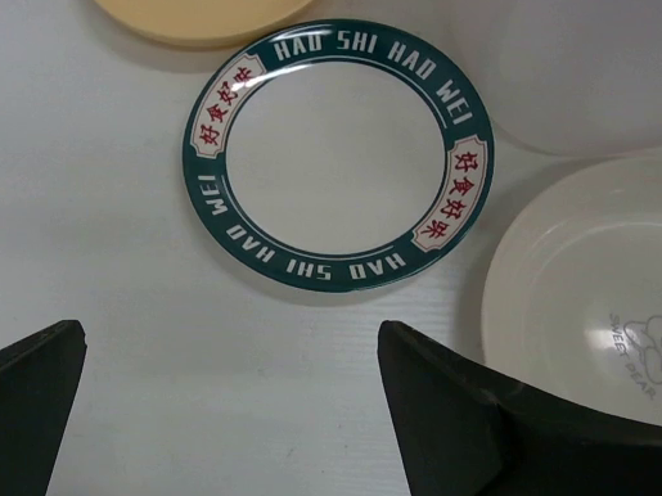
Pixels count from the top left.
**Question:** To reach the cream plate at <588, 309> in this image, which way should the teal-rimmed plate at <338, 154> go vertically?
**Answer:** down

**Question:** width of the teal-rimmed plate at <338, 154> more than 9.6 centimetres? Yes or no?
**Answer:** Yes.

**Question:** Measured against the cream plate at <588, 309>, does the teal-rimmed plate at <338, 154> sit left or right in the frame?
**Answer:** left

